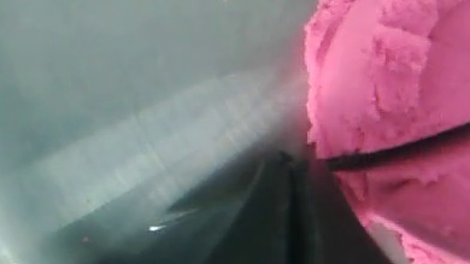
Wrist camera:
Q: I need to know whether the pink dough at [441, 33] is less than 10 cm from the hand's fingertips.
A: yes
